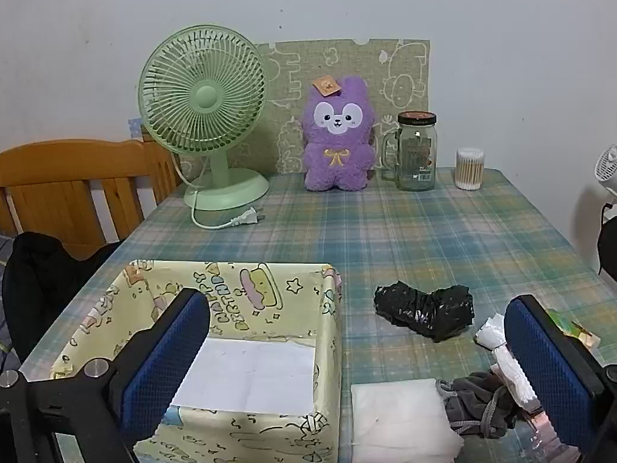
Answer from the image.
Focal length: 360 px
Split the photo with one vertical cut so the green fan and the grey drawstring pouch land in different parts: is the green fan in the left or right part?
left
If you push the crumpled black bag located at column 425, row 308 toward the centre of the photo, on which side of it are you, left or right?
right
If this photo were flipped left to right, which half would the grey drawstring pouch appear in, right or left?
left
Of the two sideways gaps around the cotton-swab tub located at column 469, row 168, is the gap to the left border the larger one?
yes
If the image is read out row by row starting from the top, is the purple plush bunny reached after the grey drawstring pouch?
no
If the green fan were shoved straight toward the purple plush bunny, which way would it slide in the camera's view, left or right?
right
